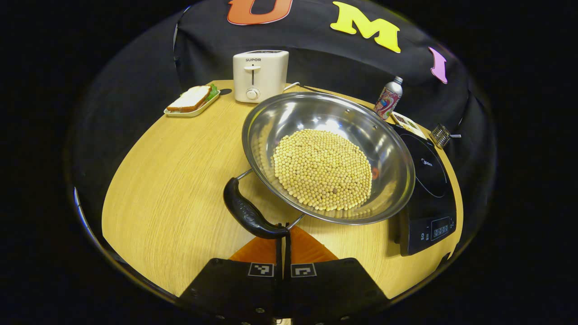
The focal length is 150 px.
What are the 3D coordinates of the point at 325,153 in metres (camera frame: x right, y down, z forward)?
(0.064, -0.023, 0.235)

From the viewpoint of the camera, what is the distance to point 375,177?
210 millimetres

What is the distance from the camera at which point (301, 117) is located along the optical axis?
25.6cm

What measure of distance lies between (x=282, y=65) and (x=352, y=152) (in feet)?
0.875

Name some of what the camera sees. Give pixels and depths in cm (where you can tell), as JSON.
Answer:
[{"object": "handle", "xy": [245, 211]}, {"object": "cooktop", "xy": [426, 193]}, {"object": "counter", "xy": [171, 180], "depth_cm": 17.6}, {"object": "pot", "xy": [328, 155], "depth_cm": 23.2}]

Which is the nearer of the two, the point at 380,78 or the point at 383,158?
the point at 383,158

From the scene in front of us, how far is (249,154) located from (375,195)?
0.188 metres

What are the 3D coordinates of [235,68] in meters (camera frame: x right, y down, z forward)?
(-0.115, -0.244, 0.237)

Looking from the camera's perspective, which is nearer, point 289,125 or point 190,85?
point 289,125

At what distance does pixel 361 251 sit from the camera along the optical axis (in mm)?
147

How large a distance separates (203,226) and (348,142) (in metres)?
0.285

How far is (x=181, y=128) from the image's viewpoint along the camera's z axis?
247 millimetres

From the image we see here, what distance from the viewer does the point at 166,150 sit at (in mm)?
207

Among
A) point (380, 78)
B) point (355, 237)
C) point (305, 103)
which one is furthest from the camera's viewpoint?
point (380, 78)

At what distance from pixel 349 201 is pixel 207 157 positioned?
0.770 feet

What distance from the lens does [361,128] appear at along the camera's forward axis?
0.818 ft

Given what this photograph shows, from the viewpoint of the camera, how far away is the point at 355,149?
0.248 m

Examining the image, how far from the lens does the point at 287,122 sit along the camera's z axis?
247mm
